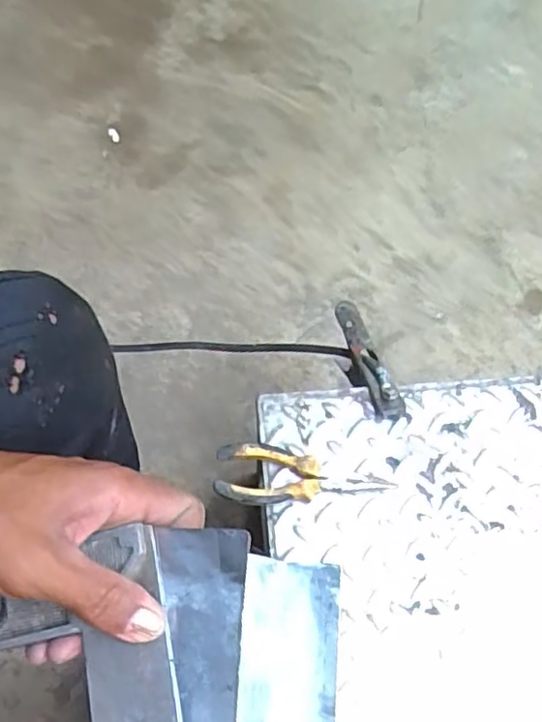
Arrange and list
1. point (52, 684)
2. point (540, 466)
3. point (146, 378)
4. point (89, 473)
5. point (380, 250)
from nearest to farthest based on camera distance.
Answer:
point (89, 473)
point (540, 466)
point (52, 684)
point (146, 378)
point (380, 250)

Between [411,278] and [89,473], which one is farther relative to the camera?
[411,278]

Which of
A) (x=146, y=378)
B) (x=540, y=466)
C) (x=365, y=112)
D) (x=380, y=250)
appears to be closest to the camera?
(x=540, y=466)

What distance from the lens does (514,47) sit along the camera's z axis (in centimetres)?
116.7

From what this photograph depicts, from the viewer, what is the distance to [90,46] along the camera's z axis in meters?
1.10

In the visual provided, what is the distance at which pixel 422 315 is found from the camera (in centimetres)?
97.3

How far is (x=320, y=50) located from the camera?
114.2 centimetres

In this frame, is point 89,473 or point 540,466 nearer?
point 89,473

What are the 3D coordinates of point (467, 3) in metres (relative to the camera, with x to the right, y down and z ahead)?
(0.337, -0.591, 1.194)

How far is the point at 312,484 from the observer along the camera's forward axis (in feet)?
1.77

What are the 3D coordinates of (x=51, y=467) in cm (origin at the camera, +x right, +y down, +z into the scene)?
(-9.8, 4.9, 28.1)

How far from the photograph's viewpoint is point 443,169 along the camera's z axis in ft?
3.50

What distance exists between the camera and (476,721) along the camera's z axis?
47.6 cm

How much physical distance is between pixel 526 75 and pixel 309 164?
16.39 inches

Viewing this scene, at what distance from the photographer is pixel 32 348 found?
340 millimetres

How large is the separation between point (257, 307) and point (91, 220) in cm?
28.4

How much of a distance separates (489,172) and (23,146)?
72.5 centimetres

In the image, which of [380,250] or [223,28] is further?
[223,28]

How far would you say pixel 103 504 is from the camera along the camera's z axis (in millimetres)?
281

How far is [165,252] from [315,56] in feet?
1.41

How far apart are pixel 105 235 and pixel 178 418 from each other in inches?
11.97

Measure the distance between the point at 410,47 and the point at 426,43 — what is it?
30 millimetres

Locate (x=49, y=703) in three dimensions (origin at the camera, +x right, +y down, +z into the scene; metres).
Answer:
(-0.279, 0.429, 0.734)
